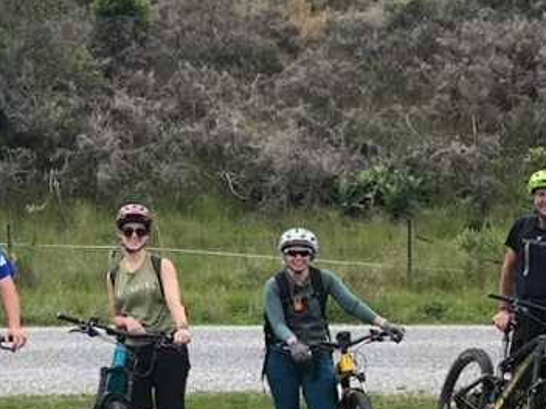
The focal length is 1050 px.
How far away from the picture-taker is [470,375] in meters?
8.33

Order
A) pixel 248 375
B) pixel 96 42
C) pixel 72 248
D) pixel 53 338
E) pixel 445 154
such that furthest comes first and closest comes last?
pixel 96 42
pixel 445 154
pixel 72 248
pixel 53 338
pixel 248 375

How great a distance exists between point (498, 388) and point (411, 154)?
17.5m

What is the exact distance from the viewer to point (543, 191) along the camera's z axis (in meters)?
7.27

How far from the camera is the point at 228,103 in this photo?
28.1 meters

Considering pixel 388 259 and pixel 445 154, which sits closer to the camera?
pixel 388 259

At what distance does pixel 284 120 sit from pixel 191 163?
3.21 metres

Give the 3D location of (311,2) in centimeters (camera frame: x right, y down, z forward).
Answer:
(121, -660, 3463)

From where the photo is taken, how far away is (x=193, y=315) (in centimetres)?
1542

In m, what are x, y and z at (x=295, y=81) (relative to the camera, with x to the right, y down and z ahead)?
(0.60, -3.39, 29.09)

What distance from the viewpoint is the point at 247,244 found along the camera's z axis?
20849 millimetres

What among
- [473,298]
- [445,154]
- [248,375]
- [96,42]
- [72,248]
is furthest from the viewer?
[96,42]

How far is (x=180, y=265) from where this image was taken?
1877 cm

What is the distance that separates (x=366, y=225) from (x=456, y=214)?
209 centimetres

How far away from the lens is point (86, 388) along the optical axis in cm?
1060

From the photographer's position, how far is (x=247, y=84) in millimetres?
29481

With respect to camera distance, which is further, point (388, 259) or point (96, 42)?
point (96, 42)

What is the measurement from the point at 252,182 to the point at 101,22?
28.9ft

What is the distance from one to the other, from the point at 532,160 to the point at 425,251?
19.2 ft

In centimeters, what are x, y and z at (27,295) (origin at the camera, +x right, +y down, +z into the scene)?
(-393, 145, 1648)

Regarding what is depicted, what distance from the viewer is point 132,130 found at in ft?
85.4

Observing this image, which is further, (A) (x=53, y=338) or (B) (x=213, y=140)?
(B) (x=213, y=140)

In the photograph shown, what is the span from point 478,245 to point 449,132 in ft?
24.8
